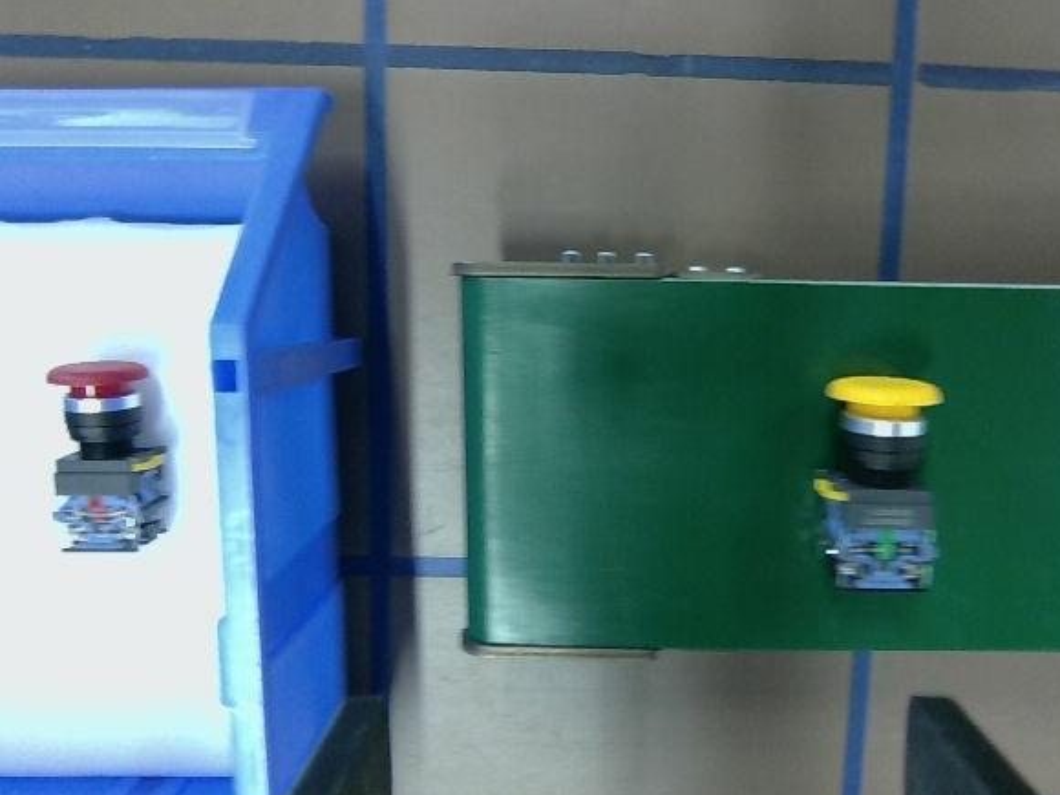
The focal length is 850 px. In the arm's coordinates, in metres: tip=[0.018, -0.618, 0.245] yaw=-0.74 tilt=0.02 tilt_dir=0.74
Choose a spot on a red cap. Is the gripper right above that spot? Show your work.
Red cap: pixel (99, 377)
Where the gripper would land: (623, 511)
Gap right in the image ≈ -0.213 m
Gap up in the image ≈ 0.059 m
Image right, in the arm's axes = (cos(yaw), sin(yaw)) = (cos(-0.74), sin(-0.74)) = (0.738, -0.674)
Image up, in the arm's axes = (-sin(yaw), cos(yaw)) = (0.674, 0.738)
Move = gap right * image right + gap up * image up = -0.213 * (0.738, -0.674) + 0.059 * (0.674, 0.738) = (-0.117, 0.187) m
Goal = tip + move = (0.018, -0.618) + (-0.117, 0.187) = (-0.099, -0.431) m
Distance to move = sqrt((-0.117)^2 + 0.187^2) = 0.221 m
Lined up (within 0.02 m)? 0.221 >= 0.02, so no
